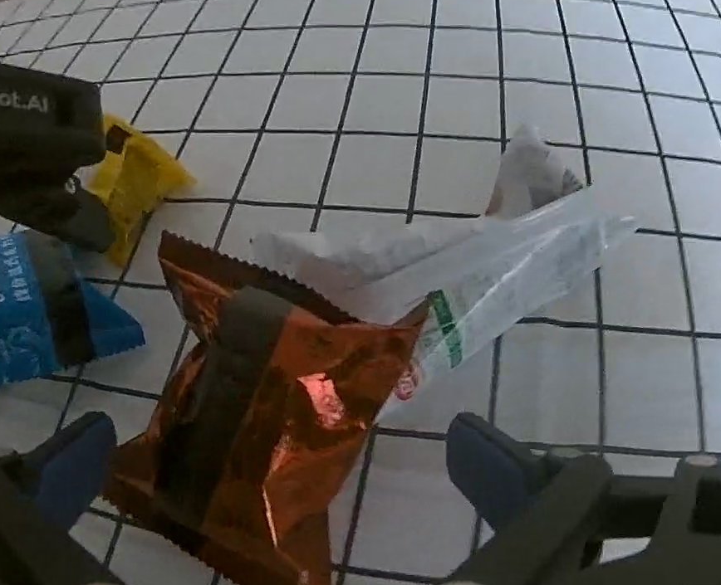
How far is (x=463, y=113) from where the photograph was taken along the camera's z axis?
0.276m

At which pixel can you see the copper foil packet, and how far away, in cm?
(265,426), 14.3 cm

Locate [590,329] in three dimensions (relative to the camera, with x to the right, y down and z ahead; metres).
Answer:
(0.082, 0.013, 0.208)

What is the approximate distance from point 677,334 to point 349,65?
0.207 meters

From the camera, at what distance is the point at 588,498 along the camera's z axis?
0.259 feet

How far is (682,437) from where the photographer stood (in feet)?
0.595

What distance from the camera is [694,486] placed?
0.079m

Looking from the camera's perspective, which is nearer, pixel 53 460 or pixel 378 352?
pixel 53 460

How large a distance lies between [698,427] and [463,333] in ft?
0.292

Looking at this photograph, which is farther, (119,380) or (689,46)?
(689,46)

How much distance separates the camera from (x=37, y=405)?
0.209m

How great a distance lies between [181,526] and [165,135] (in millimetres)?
205

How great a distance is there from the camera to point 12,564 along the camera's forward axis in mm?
59

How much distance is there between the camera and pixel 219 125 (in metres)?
0.289

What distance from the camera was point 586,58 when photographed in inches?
11.59

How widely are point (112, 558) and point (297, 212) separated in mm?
152

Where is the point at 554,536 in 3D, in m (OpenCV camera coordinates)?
(0.025, 0.030, 0.070)
